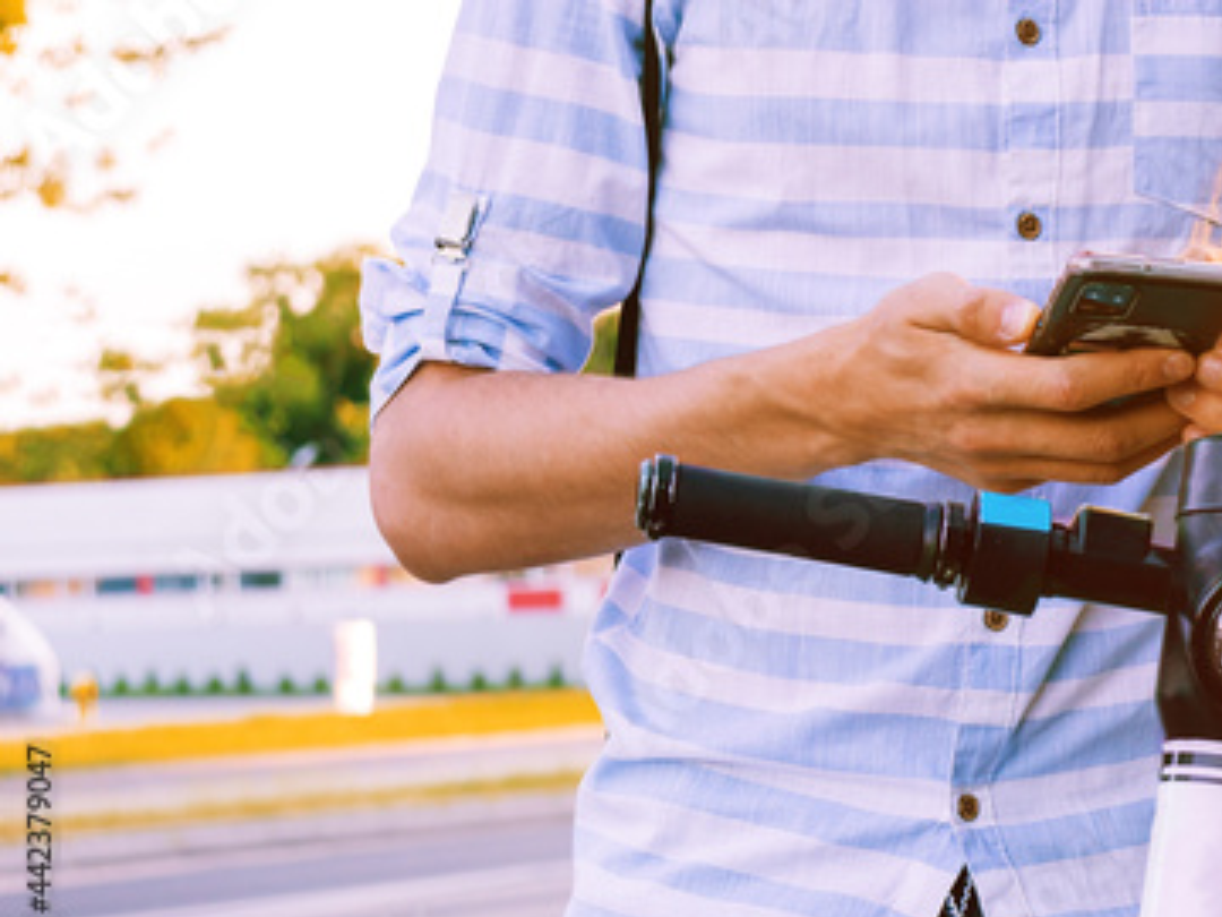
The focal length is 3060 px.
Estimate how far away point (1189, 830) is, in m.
1.254
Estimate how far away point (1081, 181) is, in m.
1.718
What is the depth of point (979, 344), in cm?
146.3
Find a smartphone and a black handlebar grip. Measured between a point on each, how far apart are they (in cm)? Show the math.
Smartphone: pixel (1138, 303), depth: about 136.6 cm
Black handlebar grip: pixel (789, 517), depth: about 125.5 cm
Difference in the image plane: about 18.2 cm
Depth difference = 136.6 - 125.5 = 11.1 cm
Distance = sqrt(difference in the image plane^2 + depth difference^2) = sqrt(18.2^2 + 11.1^2) = 21.3 cm
